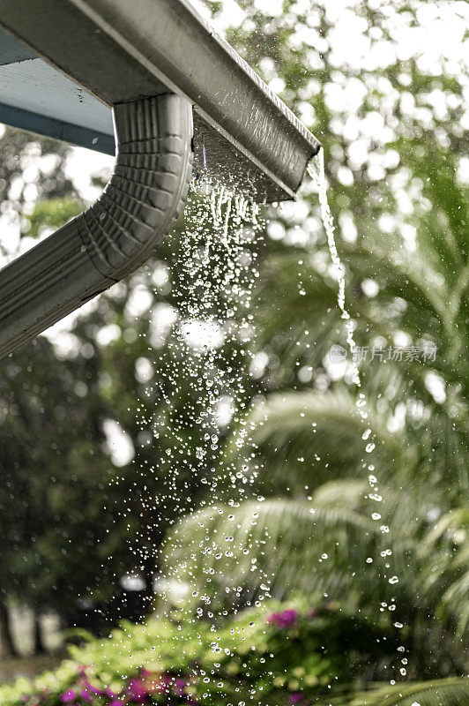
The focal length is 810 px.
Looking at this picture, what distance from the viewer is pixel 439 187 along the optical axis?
3.25 m

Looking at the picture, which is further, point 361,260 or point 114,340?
point 114,340

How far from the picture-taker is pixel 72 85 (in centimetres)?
125

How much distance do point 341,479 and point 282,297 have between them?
965 mm

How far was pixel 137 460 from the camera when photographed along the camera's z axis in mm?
5383

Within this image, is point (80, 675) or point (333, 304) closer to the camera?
point (333, 304)

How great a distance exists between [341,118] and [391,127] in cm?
34

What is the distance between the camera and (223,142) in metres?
0.89

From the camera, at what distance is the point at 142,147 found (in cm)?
78

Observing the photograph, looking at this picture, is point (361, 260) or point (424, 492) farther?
point (361, 260)

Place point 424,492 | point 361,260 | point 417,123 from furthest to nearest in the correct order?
point 417,123, point 361,260, point 424,492

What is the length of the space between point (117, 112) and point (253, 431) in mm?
3765

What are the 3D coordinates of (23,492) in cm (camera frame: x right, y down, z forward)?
(-144, 95, 552)

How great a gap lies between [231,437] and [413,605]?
1.60 metres

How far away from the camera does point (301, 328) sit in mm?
3891

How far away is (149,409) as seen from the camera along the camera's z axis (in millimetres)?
5379

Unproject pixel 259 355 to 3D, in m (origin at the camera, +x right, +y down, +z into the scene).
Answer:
(0.16, 0.01, 5.18)

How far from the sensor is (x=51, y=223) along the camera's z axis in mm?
5496

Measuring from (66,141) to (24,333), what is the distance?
2.90 ft

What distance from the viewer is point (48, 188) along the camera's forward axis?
5691 mm

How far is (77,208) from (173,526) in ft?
7.16

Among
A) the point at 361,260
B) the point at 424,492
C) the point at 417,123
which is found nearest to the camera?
the point at 424,492

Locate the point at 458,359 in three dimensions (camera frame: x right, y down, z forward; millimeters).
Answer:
(936, 28, 3389)
